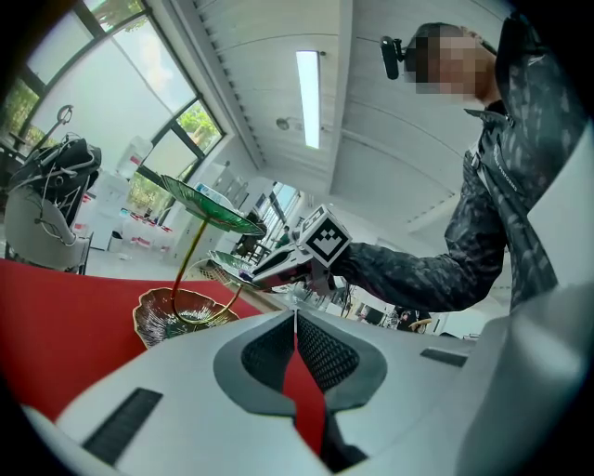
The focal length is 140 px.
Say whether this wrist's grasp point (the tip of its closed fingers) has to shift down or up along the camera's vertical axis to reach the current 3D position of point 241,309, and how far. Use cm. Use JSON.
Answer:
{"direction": "down", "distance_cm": 22.2}

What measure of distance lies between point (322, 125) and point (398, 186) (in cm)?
161.2

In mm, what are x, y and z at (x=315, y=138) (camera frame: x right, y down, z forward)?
(257, -1378, 1670)

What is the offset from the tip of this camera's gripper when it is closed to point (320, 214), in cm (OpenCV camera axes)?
(3.2, -9.4, 11.8)

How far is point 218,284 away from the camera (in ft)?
1.94

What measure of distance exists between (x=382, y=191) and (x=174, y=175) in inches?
155.15

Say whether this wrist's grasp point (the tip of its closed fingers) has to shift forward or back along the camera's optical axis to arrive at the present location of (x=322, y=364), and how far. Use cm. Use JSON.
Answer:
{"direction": "back", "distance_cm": 3.6}

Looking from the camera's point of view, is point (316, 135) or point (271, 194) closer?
point (316, 135)

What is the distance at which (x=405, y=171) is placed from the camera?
171.7 centimetres

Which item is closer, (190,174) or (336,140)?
(336,140)

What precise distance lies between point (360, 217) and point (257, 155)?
288.2 centimetres

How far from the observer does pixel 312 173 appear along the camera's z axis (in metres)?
3.03

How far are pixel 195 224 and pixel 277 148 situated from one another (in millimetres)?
2239

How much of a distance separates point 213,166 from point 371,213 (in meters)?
3.38

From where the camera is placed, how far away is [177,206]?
2041 mm

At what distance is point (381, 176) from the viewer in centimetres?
207.5

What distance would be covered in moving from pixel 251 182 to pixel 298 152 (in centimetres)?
157.4

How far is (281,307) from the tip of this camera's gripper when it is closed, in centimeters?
295.0

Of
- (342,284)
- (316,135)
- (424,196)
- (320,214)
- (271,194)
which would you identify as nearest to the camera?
(320,214)

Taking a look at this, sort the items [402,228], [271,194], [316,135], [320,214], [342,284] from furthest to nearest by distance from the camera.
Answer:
[271,194] > [402,228] > [316,135] > [342,284] > [320,214]

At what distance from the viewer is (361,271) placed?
237 millimetres

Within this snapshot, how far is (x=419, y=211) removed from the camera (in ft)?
7.29

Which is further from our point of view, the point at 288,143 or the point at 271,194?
the point at 271,194

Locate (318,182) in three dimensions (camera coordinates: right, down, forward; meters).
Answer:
(0.533, -1.333, 3.169)

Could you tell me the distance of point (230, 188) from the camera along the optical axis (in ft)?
8.08

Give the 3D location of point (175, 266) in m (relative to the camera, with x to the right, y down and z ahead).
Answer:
(-2.025, 0.459, 1.926)

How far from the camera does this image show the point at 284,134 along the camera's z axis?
7.402 feet
